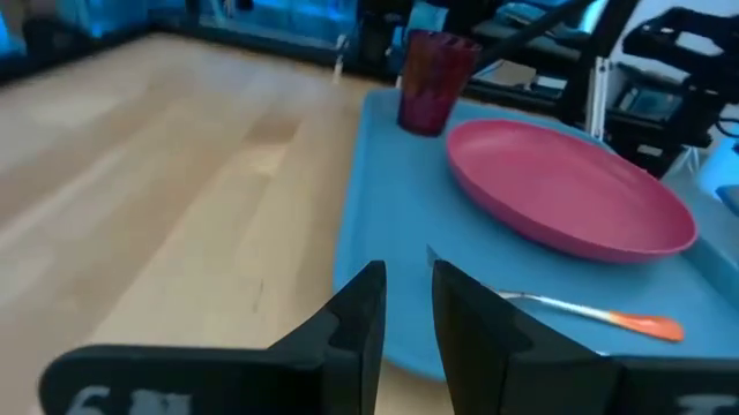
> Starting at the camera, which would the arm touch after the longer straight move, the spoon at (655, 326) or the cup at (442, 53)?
the cup
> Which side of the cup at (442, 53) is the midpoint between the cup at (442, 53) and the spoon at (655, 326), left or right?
right
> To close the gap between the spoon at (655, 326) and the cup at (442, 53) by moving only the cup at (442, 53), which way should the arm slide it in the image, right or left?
right
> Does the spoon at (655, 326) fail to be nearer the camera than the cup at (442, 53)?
no
